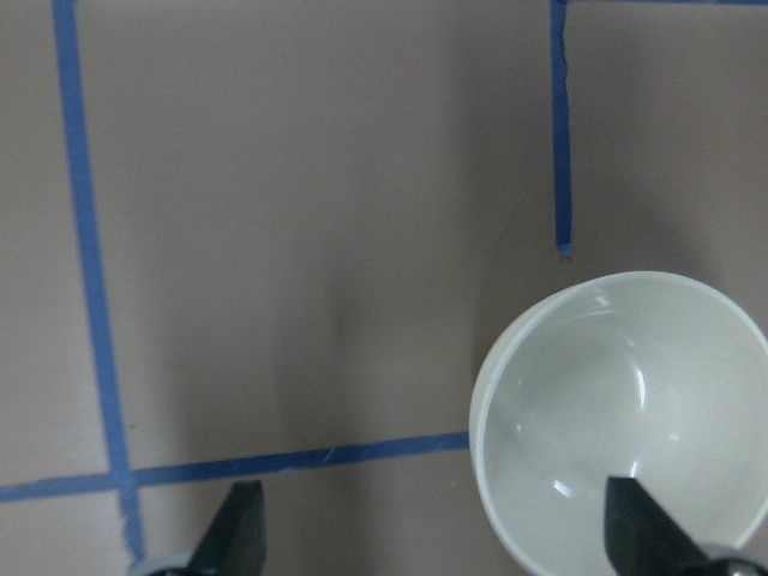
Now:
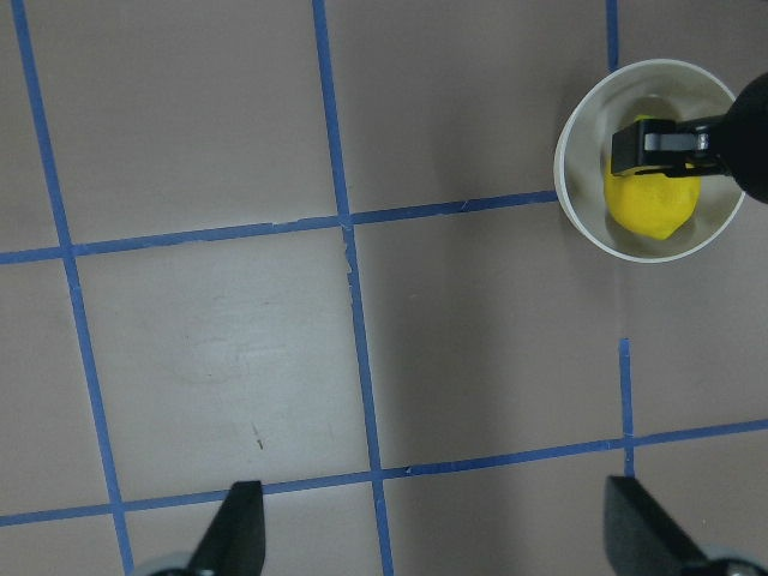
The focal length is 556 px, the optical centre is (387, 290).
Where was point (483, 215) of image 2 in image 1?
[359, 470]
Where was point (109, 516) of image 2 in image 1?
out of view
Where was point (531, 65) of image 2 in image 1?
[439, 240]
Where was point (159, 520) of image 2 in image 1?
out of view
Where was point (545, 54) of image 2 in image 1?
[462, 224]
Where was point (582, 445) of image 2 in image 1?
out of view
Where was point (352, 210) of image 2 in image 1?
[135, 466]
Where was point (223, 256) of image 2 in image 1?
out of view
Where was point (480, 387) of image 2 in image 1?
out of view
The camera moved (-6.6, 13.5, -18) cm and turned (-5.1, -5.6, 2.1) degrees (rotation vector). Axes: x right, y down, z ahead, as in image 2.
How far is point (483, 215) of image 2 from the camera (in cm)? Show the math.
Same point in image 1: (359, 470)
Lens distortion: small
Corrected for the turn = (359, 470) rotated by (5.1, 5.6, -2.1) degrees = (419, 417)
Parallax in y = 417 - 215 = 202 px
Pixels from centre = 417 - 290 = 127 px
Depth = (focal length * move down - pixels from centre * move ahead) / parallax = (556 * 13.5 - 127 * (-18)) / 202 = (7506 - (-2286)) / 202 = 9792 / 202 = 48.5 cm
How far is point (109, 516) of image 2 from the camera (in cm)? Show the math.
Same point in image 1: out of view, so can't triangulate
Depth by eye ~ 51.1 cm
